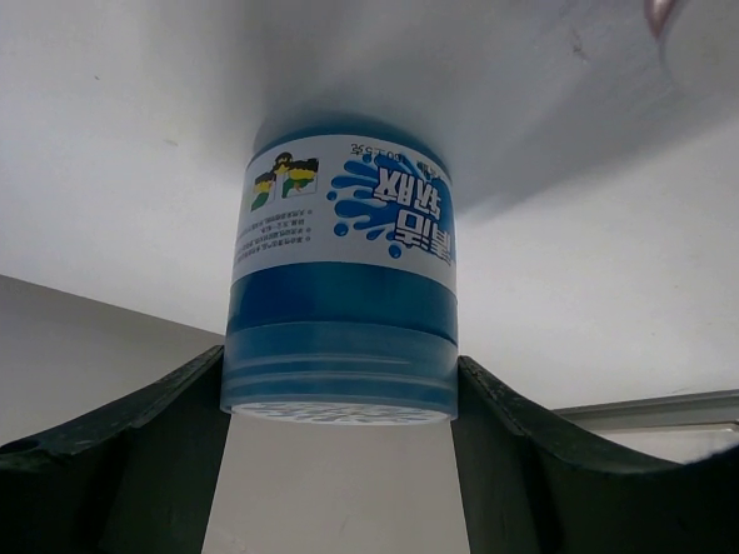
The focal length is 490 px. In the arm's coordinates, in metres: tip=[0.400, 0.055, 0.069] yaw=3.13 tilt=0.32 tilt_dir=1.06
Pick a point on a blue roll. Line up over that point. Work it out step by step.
Blue roll: at (343, 275)
Where the gripper would land: (371, 201)
Gap right in the image ≈ 0.002 m
Gap up in the image ≈ 0.043 m (measured in the arm's xy plane; from this camera angle, the point appears below the landing spot)
Image right, in the arm's axes = (cos(yaw), sin(yaw)) = (cos(3.13), sin(3.13)) = (-1.000, 0.012)
Image up, in the arm's axes = (-sin(yaw), cos(yaw)) = (-0.012, -1.000)
Move = gap right * image right + gap up * image up = 0.002 * (-1.000, 0.012) + 0.043 * (-0.012, -1.000) = (-0.003, -0.043) m
Target = tip + move = (0.400, 0.055) + (-0.003, -0.043) = (0.397, 0.012) m
Distance to move = sqrt((-0.003)^2 + (-0.043)^2) = 0.043 m
Already lined up (within 0.02 m)? 0.043 >= 0.02, so no
